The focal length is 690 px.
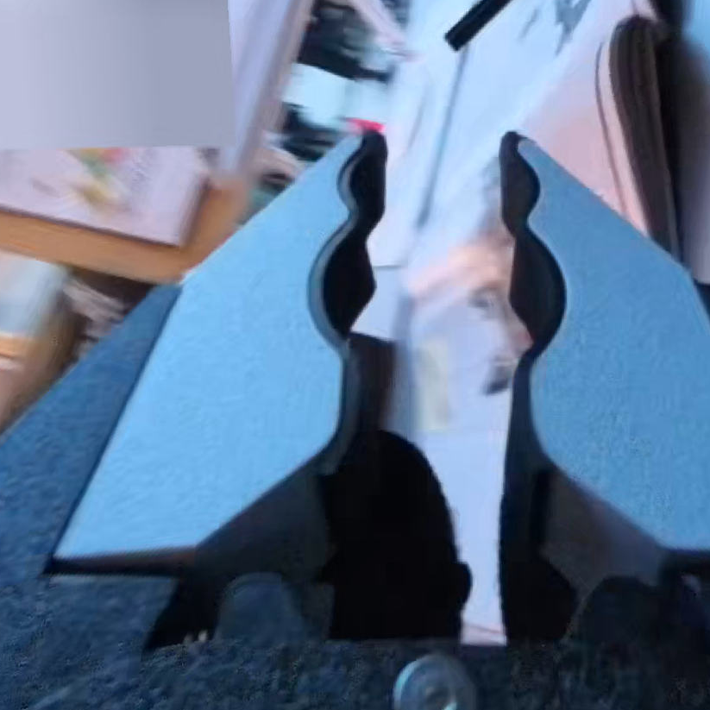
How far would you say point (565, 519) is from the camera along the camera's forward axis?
73 millimetres

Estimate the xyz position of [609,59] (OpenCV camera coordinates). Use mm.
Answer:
(76, -88, 186)

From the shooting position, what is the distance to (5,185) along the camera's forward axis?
0.443 metres

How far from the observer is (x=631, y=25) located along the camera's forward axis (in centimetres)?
19.1

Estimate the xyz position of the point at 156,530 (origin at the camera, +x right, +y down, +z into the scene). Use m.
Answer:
(-0.017, 0.015, 0.072)

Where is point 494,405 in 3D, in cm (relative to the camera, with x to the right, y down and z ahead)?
(5.3, 1.6, 25.9)

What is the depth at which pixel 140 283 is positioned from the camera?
40.3 cm

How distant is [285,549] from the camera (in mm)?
74

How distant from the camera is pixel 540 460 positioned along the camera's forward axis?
73mm

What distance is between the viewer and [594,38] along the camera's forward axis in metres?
0.221

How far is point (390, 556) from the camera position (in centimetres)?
13.0

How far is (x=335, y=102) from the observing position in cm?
371.4
